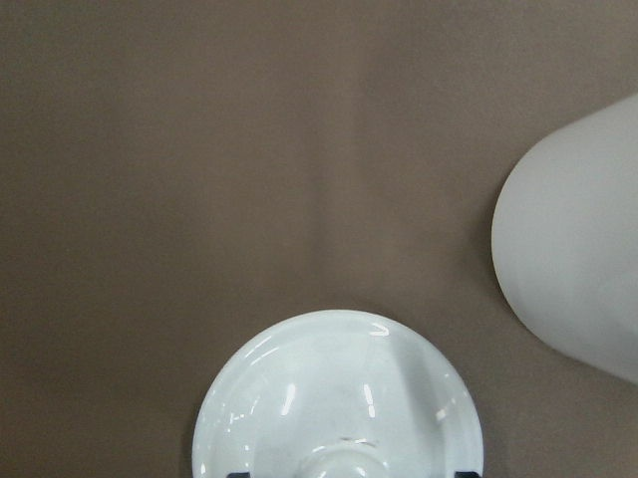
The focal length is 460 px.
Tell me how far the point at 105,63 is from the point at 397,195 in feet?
0.41

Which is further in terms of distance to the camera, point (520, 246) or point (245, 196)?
point (245, 196)

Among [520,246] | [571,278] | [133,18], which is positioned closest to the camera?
[571,278]

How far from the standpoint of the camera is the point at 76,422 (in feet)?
0.59

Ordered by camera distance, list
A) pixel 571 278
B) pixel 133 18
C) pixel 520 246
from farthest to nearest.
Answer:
pixel 133 18 → pixel 520 246 → pixel 571 278

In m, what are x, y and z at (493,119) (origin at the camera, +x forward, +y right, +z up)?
(0.187, 0.070, 0.049)

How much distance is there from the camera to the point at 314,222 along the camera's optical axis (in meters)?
0.18

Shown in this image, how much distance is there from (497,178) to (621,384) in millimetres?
98

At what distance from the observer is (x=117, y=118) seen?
0.595 feet

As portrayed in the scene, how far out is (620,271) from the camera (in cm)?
11.0

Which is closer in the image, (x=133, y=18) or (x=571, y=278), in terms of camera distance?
(x=571, y=278)

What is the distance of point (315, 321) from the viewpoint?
6.76 inches

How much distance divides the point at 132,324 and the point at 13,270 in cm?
5.0

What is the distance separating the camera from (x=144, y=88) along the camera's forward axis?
0.18 metres

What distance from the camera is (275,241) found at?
0.18 m

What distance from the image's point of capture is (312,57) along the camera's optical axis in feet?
0.60

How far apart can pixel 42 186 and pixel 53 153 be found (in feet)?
0.04

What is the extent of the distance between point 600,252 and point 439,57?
0.11 m

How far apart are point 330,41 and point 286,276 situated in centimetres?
9.5

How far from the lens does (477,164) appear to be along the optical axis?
0.19 meters

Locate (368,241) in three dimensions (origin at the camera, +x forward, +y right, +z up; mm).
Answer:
(185, 19, 0)

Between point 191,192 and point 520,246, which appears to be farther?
point 191,192

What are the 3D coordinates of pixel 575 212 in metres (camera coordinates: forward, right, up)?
(0.128, 0.071, 0.008)
